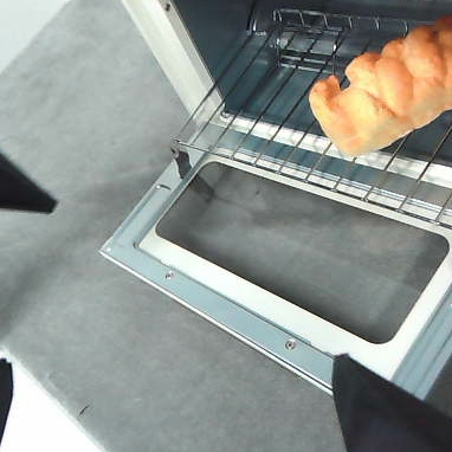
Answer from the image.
Input: If the image were rotated 90 degrees clockwise, would the bread located at column 425, row 72 be above or below the oven located at column 320, row 253?
Output: Below
Input: If x-coordinates increased from the right edge toward the left edge, would the bread located at column 425, row 72 have a higher x-coordinate than the oven located at column 320, row 253?
Output: No
